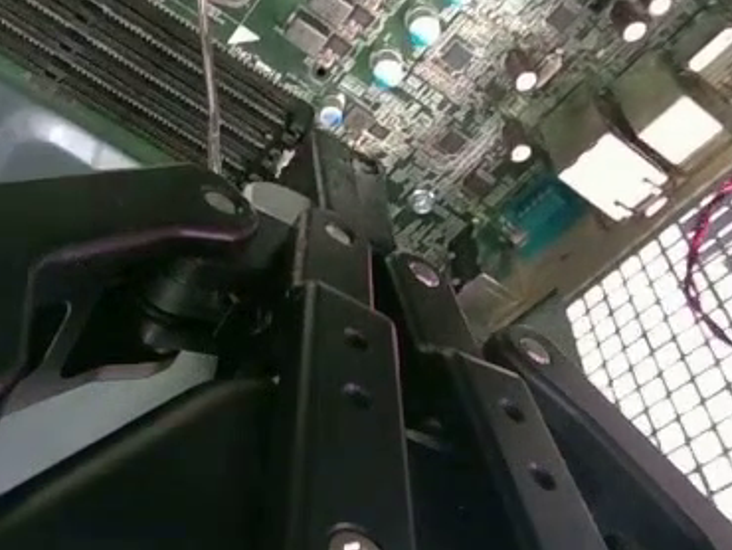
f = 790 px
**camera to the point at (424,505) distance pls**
9 cm

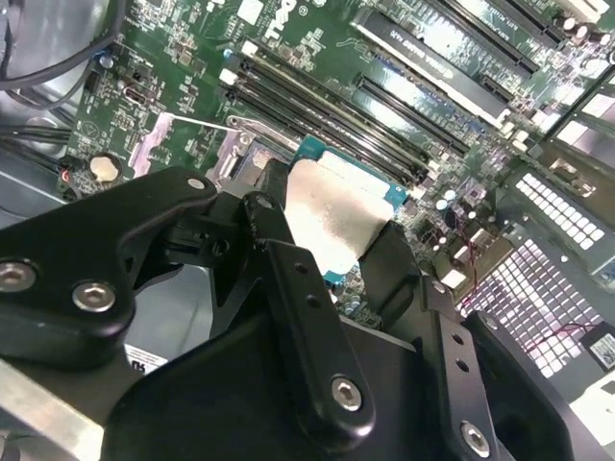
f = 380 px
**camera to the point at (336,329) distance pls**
7 cm

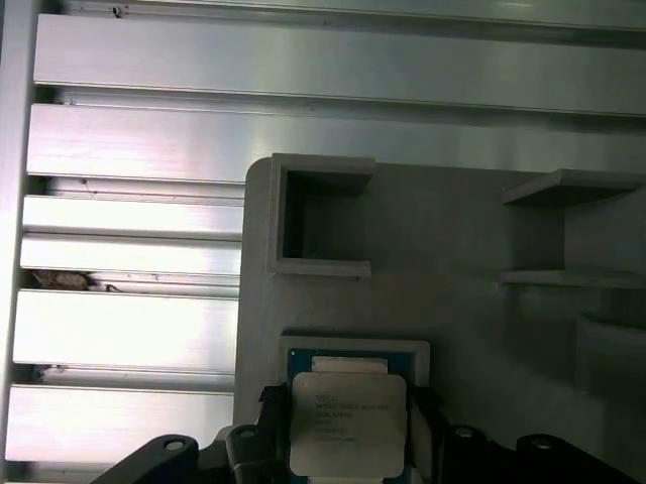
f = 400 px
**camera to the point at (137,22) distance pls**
17 cm

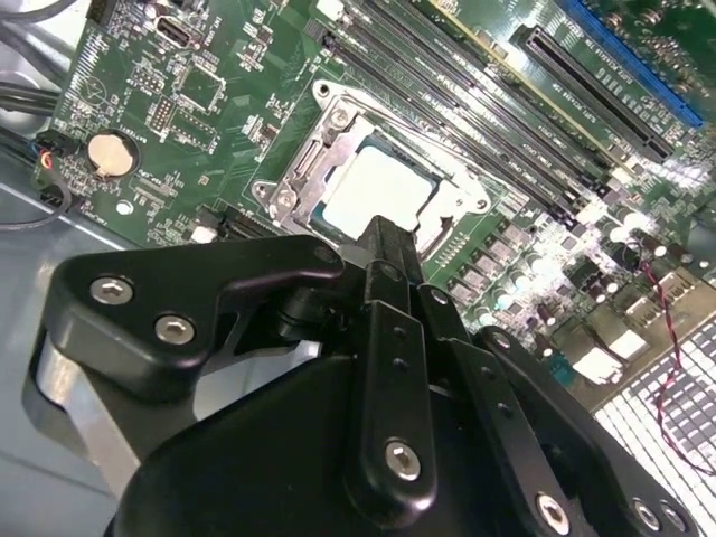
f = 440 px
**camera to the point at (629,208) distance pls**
22 cm

